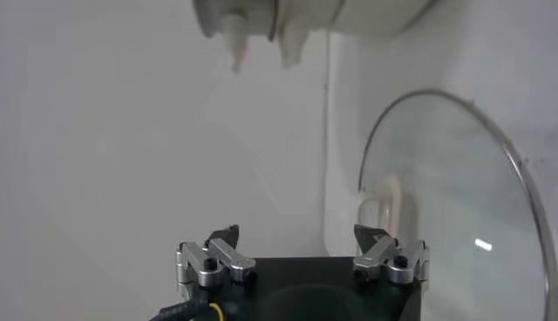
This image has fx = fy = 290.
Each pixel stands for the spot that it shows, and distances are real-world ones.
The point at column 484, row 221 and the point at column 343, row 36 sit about 41.1 cm from each other.
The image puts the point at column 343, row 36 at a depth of 52.1 cm.
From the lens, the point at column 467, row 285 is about 23.8 cm away.
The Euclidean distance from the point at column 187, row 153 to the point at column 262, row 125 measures 17.3 cm.
